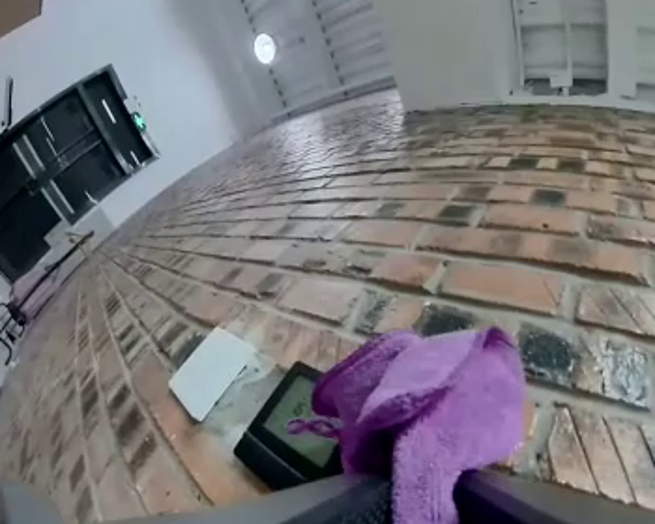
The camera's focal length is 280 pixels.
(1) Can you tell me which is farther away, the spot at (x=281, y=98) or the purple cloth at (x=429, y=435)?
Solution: The spot at (x=281, y=98) is further.
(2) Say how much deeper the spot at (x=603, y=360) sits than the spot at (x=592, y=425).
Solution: 24 millimetres more distance.
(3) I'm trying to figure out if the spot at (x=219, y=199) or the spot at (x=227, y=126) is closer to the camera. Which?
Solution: It looks like the spot at (x=219, y=199) is nearer.
